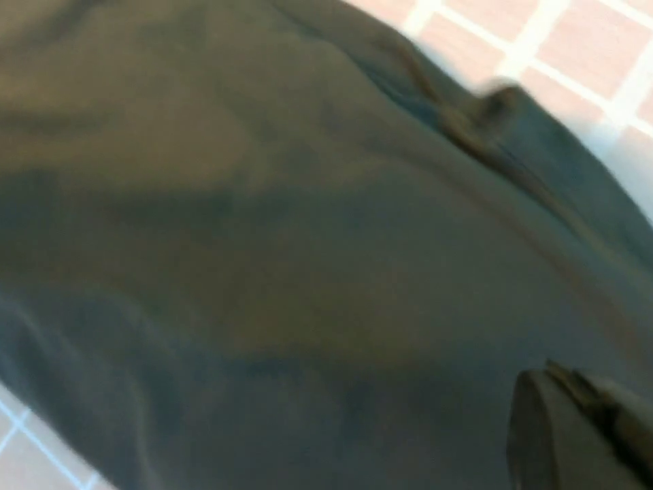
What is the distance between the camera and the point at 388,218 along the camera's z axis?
27.4 cm

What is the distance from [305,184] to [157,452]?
0.141 meters

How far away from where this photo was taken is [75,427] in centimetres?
29.3

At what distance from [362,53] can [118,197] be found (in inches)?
5.39

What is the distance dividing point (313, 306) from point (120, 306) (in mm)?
93

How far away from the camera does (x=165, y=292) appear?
29.1 cm

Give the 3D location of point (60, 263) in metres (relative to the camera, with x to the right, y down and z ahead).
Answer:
(-0.131, 0.009, 0.307)

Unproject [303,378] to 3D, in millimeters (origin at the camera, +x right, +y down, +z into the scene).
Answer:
(-10, 59, 271)

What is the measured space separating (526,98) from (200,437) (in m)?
0.208

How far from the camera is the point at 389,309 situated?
0.869ft

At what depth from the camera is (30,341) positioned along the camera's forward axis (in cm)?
30.5

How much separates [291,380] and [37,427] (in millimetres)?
130

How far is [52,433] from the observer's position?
0.970ft

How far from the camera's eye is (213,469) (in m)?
0.280

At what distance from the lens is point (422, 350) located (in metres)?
0.258

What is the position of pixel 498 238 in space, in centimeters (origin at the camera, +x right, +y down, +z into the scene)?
(7.3, -0.3, 26.1)

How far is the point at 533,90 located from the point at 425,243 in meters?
0.079

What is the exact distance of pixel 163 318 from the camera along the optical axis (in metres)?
0.287

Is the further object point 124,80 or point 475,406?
point 124,80
